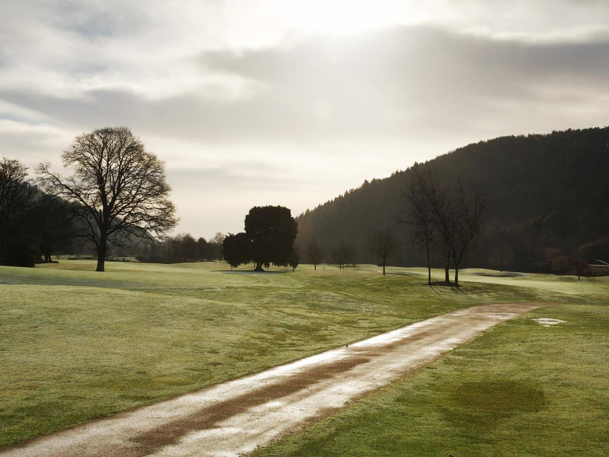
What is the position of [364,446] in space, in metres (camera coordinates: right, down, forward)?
(1.00, 3.63, 7.52)

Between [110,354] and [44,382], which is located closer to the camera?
[44,382]

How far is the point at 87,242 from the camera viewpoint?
167 feet

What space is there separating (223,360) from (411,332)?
10.6 metres

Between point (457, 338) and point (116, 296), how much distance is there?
56.9 feet

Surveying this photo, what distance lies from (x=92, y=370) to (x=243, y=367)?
4233 millimetres

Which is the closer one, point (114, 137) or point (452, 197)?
point (114, 137)

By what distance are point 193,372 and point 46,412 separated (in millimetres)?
4430

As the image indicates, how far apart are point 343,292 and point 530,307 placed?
569 inches

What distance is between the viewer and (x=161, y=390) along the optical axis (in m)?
10.9

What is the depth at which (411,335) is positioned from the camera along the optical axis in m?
20.8

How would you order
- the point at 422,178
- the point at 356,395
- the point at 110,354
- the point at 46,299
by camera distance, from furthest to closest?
the point at 422,178, the point at 46,299, the point at 110,354, the point at 356,395

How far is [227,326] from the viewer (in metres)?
20.6

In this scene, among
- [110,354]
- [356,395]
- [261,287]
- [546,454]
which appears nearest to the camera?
[546,454]

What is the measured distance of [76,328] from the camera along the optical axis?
1699cm

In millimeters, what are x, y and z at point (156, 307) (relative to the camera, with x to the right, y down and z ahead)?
(-7409, 3946, 22413)

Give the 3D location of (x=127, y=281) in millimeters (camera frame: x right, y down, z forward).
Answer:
(-14708, 4451, 37326)

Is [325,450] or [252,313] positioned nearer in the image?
[325,450]

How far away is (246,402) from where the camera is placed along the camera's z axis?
10.0 meters

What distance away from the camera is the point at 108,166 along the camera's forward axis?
4890 cm

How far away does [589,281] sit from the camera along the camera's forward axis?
229 feet

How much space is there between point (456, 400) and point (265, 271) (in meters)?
67.9

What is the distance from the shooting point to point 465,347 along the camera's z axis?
1797cm
